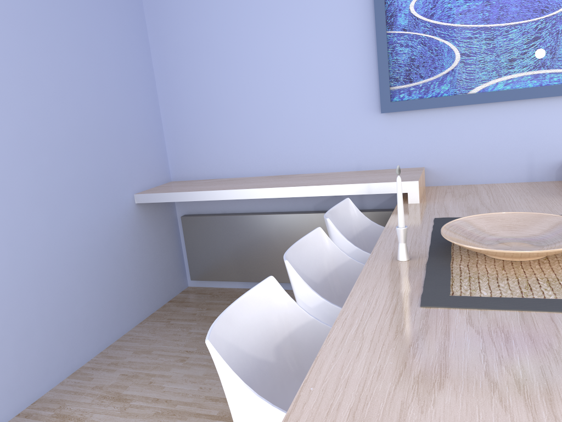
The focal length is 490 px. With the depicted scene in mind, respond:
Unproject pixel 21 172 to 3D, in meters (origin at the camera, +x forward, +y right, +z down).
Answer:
(2.41, -1.29, -0.19)

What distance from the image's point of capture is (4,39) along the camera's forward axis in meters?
2.34

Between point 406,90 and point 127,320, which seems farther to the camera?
point 127,320

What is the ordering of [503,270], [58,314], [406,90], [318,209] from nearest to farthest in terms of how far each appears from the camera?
[503,270]
[58,314]
[406,90]
[318,209]

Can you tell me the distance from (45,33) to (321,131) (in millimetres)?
1676

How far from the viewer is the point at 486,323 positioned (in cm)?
125

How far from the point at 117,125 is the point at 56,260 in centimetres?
96

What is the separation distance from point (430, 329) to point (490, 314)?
0.18m

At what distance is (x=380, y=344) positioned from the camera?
120cm

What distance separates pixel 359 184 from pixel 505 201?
2.44ft

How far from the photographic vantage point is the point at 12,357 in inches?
92.1

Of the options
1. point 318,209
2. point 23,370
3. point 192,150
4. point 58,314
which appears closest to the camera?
point 23,370

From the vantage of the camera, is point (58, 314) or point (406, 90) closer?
point (58, 314)

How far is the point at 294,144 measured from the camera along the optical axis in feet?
10.7

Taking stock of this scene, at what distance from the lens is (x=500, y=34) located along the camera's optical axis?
2633mm

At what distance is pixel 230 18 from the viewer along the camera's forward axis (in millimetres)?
3191

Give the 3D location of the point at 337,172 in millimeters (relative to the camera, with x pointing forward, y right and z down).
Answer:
(3164, 369, -248)

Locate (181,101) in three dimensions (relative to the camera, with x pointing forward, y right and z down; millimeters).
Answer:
(3458, -704, -774)

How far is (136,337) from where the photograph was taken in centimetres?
305

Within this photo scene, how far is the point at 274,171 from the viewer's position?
3.35m

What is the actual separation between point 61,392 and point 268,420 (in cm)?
181

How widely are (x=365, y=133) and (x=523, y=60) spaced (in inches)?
37.5

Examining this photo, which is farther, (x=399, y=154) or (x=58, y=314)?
(x=399, y=154)
